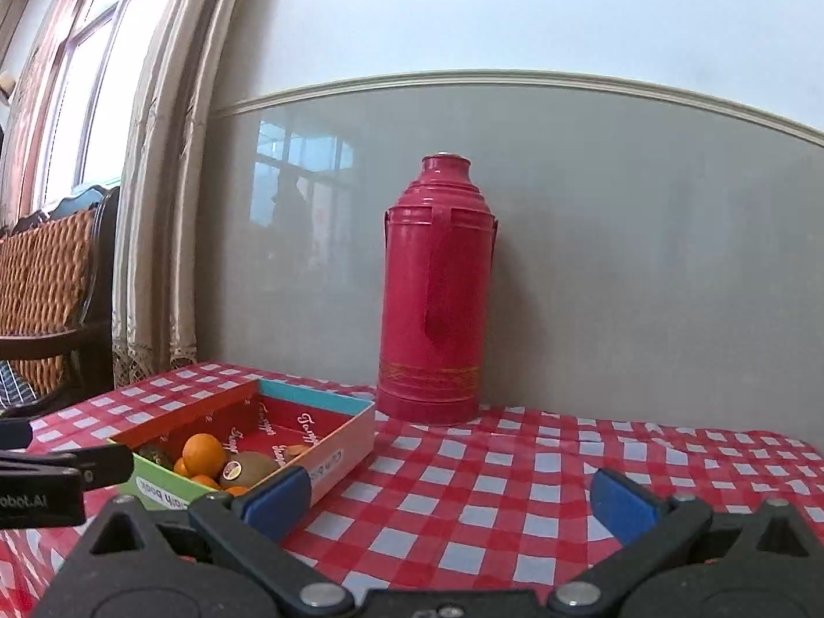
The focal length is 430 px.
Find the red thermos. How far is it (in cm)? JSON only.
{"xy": [434, 300], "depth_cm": 50.8}
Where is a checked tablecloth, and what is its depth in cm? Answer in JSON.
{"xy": [493, 497], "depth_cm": 39.5}
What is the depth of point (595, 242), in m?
0.611
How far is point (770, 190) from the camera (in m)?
0.519
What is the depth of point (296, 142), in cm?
69.2
